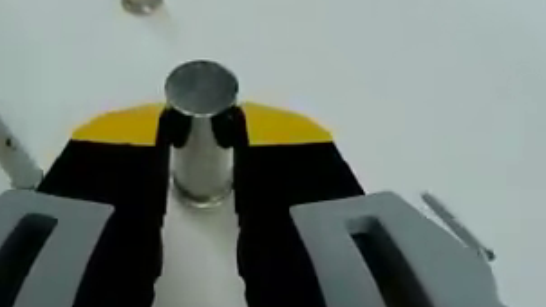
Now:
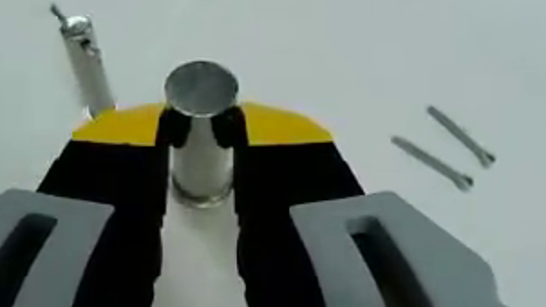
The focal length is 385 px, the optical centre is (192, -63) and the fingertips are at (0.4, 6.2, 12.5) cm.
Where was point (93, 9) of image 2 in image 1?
[52, 41]
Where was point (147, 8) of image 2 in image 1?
[107, 45]
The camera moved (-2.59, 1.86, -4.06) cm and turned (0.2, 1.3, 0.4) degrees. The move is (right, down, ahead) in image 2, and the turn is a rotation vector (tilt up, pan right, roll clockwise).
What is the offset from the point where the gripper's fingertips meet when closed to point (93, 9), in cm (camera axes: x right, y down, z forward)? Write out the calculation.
In image 1: (52, 41)
Lens distortion: too large to triangulate
Depth ≈ 24.3 cm
Right of the camera ≈ -6.5 cm
Down from the camera ≈ 4.7 cm
From the fingertips = (right, down, depth) - fingertips = (-6.5, 4.7, 24.3) - (0.4, 6.2, 12.5) = (-6.9, -1.5, 11.8) cm
Between the fingers? no
